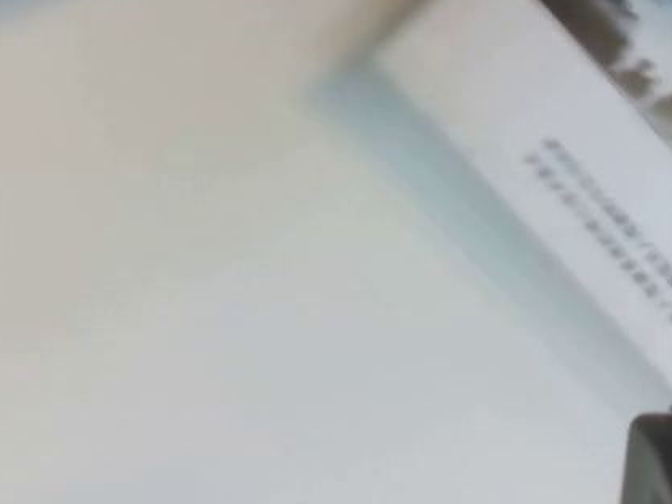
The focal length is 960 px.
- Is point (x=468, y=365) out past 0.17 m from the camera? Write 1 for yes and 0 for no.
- 1
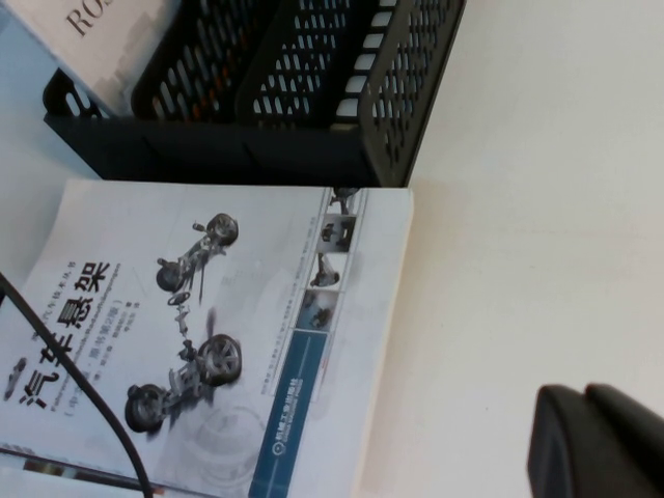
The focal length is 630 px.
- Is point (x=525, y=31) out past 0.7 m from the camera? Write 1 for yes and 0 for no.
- 0
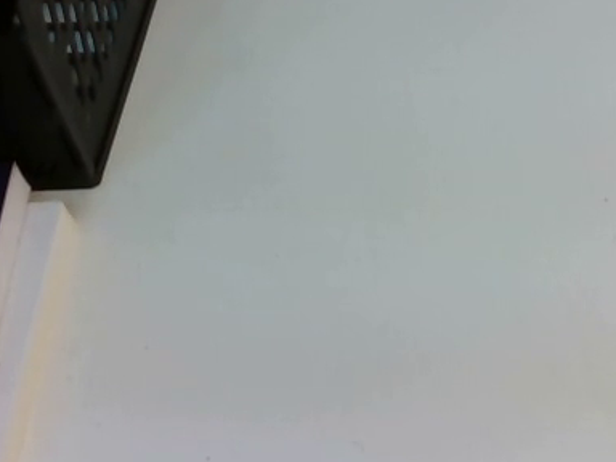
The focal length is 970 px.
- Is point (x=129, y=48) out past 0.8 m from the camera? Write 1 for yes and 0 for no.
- 0
